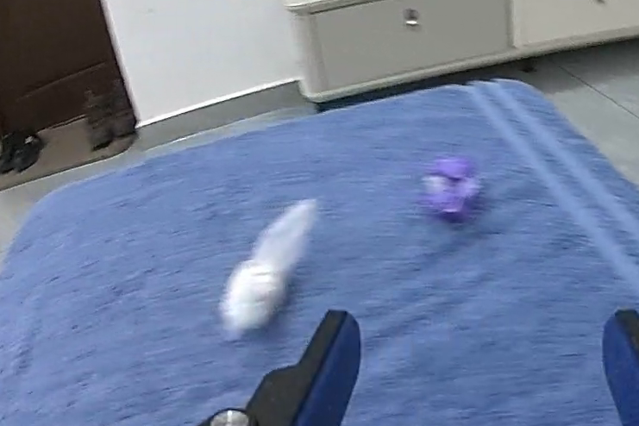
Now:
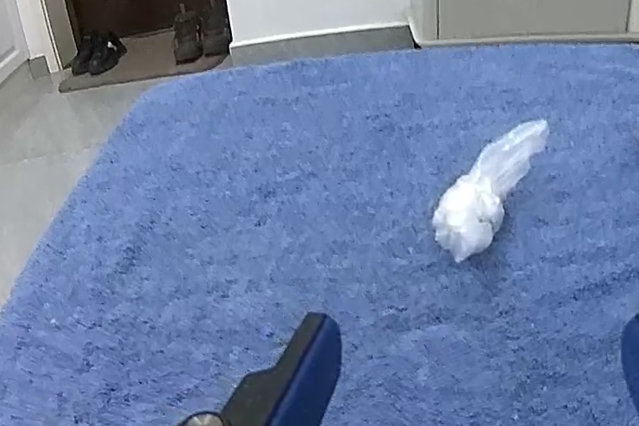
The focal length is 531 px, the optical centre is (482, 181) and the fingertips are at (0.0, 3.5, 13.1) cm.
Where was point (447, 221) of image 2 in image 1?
[224, 306]
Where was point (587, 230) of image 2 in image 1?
[363, 291]
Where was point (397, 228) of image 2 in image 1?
[209, 310]
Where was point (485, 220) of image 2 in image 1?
[260, 299]
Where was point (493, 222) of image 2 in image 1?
[271, 298]
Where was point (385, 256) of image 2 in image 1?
[197, 337]
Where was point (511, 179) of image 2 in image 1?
[291, 256]
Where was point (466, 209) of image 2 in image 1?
[240, 294]
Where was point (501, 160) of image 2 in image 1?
[274, 242]
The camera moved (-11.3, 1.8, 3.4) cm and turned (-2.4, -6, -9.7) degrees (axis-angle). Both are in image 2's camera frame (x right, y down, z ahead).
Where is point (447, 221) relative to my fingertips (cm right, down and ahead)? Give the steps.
Same point in image 1: (224, 306)
Lens distortion: too large to triangulate
Depth by eye: about 27.4 cm
Right of the camera = (x - centre x) * depth / focal length = (447 - 482) * 27.4 / 531 = -1.8 cm
Down from the camera = (y - centre y) * depth / focal length = (221 - 181) * 27.4 / 531 = 2.1 cm
From the fingertips = (right, down, depth) - fingertips = (-1.8, 2.1, 27.4) - (0.0, 3.5, 13.1) = (-1.8, -1.4, 14.3) cm
Between the fingers? no
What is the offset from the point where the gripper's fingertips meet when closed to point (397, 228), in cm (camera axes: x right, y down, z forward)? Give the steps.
Same point in image 1: (209, 310)
Lens distortion: too large to triangulate
Depth by eye: about 30.6 cm
Right of the camera = (x - centre x) * depth / focal length = (397 - 482) * 30.6 / 531 = -4.9 cm
Down from the camera = (y - centre y) * depth / focal length = (228 - 181) * 30.6 / 531 = 2.7 cm
From the fingertips = (right, down, depth) - fingertips = (-4.9, 2.7, 30.6) - (0.0, 3.5, 13.1) = (-4.9, -0.8, 17.5) cm
Between the fingers? no
